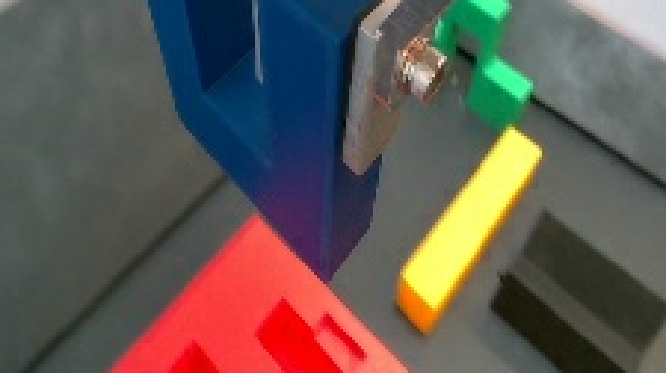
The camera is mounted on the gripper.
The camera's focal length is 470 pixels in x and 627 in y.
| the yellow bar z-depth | 0.42 meters |
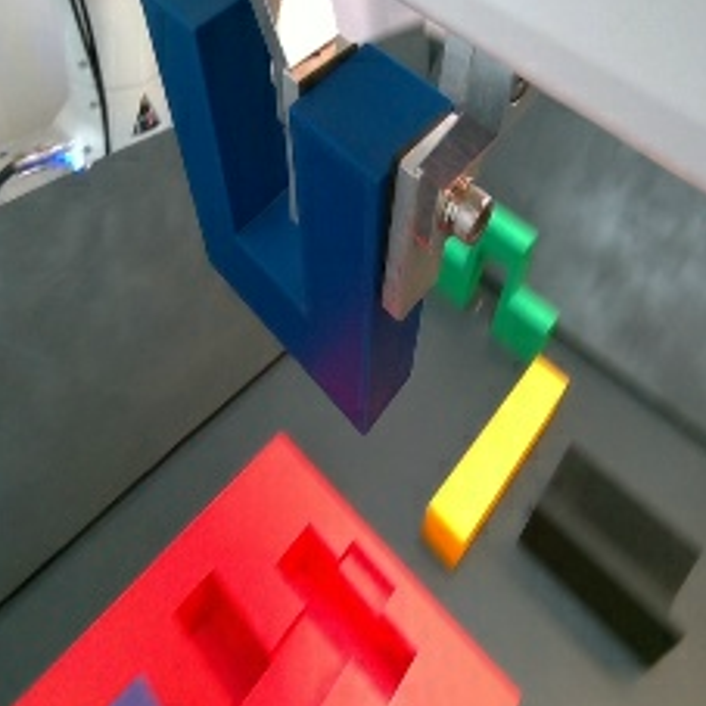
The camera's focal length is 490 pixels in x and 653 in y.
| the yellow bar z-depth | 0.42 meters |
